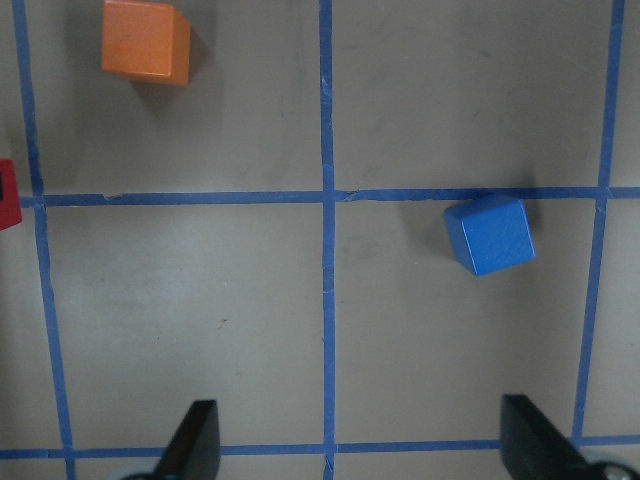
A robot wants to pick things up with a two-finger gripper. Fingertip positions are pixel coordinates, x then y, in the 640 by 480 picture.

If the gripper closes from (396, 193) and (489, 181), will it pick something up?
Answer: No

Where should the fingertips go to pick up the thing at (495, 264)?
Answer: [[433, 212], [536, 235]]

